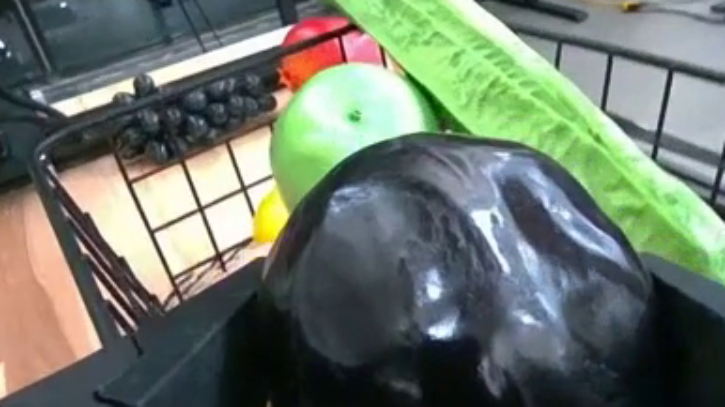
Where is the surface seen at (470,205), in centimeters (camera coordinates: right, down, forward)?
(1.5, 0.0, 8.3)

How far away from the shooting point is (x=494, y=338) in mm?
75

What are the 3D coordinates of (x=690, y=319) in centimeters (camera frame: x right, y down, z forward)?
(4.6, 1.6, 8.2)

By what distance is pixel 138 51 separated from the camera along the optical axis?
3.202m

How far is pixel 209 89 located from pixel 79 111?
17.0cm

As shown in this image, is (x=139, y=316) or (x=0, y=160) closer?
(x=139, y=316)

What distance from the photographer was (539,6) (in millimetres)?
3010

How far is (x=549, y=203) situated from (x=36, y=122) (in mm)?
568

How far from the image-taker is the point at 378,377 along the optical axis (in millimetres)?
76

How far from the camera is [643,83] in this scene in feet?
7.180

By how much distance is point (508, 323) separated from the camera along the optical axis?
76 mm

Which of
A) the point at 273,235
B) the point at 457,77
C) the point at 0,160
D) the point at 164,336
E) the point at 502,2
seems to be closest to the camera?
the point at 164,336

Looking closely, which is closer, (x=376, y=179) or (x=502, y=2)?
(x=376, y=179)

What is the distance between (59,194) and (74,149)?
32.6cm

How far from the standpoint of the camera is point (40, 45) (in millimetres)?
3133

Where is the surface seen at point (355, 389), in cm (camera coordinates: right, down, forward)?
(-0.1, 2.3, 7.7)

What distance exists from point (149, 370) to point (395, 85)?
19.3 cm

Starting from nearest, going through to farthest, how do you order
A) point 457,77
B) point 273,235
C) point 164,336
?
point 164,336 → point 457,77 → point 273,235

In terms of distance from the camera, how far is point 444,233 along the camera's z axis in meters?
0.081

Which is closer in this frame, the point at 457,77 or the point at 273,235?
the point at 457,77

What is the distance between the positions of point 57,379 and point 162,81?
635 mm

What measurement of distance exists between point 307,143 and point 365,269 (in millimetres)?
165

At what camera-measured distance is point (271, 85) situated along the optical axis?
59.1 cm
